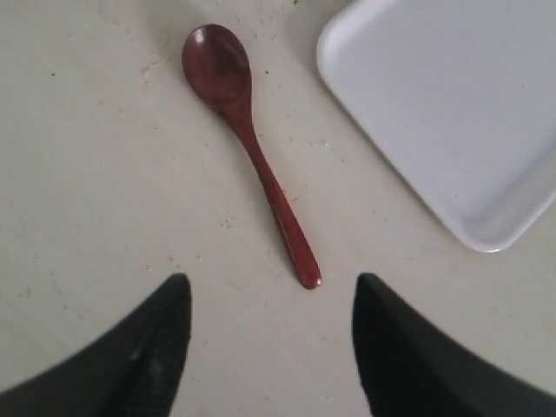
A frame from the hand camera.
Q1. In a top-bottom mirrored copy of this photo, which side shows the white tray at pixel (448, 82), left or right?
A1. Right.

Q2. Is a small rightward camera yaw a good way to centre the white tray at pixel (448, 82)?
A2. Yes.

